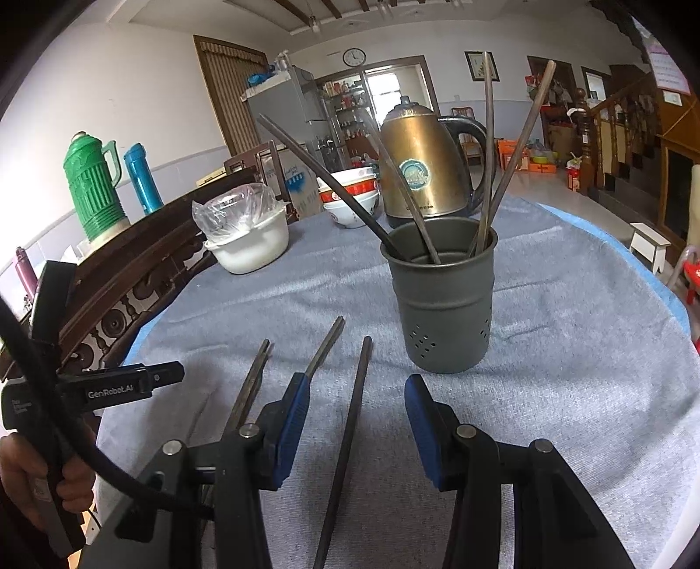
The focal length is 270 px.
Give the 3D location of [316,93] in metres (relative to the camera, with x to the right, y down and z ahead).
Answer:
(-0.470, -2.644, 2.505)

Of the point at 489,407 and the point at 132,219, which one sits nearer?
the point at 489,407

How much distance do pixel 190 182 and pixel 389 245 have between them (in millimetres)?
2134

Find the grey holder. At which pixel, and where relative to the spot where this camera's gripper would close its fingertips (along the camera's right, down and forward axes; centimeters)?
(441, 297), offset (5.1, -4.3, 2.7)

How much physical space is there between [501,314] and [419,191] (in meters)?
0.240

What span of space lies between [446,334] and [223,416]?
209 millimetres

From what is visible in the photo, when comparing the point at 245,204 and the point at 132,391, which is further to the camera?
the point at 245,204

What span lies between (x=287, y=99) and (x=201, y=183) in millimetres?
1470

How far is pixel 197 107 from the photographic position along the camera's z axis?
1558mm

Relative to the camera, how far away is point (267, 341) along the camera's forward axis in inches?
11.04

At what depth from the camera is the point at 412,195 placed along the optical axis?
0.644 ft

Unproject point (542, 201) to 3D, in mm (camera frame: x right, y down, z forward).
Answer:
(1716, -979, 1867)

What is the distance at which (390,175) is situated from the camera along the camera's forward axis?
1.293ft

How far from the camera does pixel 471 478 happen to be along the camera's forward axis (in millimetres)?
56

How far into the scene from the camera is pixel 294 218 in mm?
1475

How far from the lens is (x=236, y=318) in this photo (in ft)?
1.172

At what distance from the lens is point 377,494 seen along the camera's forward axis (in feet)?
0.452

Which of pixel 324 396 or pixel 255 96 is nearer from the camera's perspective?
pixel 324 396
